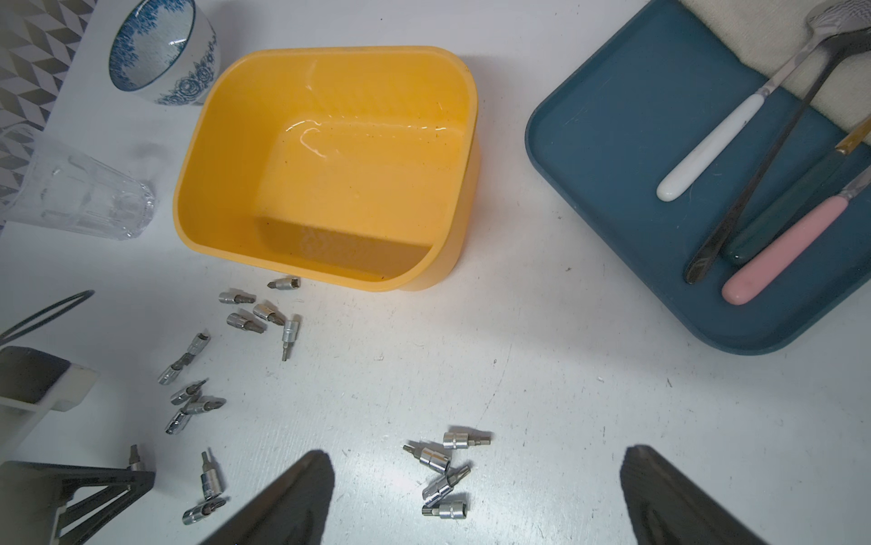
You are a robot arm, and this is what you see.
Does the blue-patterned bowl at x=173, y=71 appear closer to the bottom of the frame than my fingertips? No.
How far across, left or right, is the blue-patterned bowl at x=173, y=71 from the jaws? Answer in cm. 28.5 cm to the left, more or less.
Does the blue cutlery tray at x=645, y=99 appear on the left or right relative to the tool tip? That's right.
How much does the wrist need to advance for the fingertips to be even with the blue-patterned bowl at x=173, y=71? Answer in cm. Estimated 30.2 cm.
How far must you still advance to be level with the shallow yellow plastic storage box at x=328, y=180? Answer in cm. Approx. 23.5 cm.
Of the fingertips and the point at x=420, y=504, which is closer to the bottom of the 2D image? The point at x=420, y=504 is closer to the bottom edge than the fingertips.
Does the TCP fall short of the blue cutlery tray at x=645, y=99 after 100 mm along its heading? Yes
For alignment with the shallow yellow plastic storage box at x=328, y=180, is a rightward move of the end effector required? No
